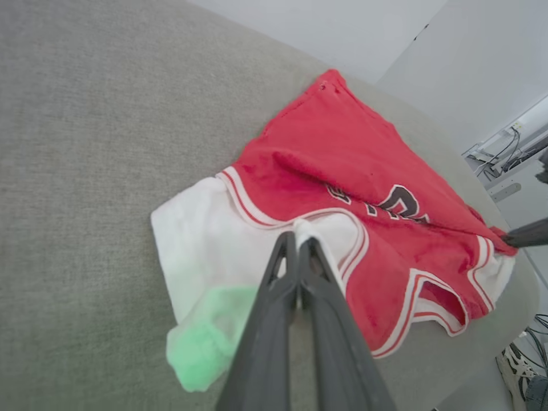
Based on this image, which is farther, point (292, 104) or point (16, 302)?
point (292, 104)

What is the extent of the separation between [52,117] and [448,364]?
1.173 feet

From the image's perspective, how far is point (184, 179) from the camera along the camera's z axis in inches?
7.46

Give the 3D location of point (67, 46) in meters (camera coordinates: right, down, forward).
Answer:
(-0.145, -0.112, 0.201)

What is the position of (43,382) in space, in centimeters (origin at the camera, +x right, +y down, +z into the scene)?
(-9.8, 7.5, 12.4)

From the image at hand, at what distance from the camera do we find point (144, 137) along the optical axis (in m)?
0.190

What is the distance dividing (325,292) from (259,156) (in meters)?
0.155

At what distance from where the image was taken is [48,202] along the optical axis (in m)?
0.150

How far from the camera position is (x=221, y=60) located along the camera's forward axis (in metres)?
0.270

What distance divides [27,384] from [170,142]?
144mm

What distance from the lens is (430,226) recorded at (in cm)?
30.0

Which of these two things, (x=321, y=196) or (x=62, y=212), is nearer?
(x=62, y=212)

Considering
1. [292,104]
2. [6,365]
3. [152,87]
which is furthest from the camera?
[292,104]

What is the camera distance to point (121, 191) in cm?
16.9

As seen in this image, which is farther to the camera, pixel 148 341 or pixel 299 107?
pixel 299 107

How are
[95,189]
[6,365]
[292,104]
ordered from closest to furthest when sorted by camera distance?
[6,365] → [95,189] → [292,104]

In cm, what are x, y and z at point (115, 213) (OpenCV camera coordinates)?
(-8.7, 0.4, 16.3)

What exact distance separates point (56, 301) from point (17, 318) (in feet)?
0.050

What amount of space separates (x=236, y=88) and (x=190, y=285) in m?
0.183

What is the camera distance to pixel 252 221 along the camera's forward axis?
0.587 ft

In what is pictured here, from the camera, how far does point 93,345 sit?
5.38 inches

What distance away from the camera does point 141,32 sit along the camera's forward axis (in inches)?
9.53
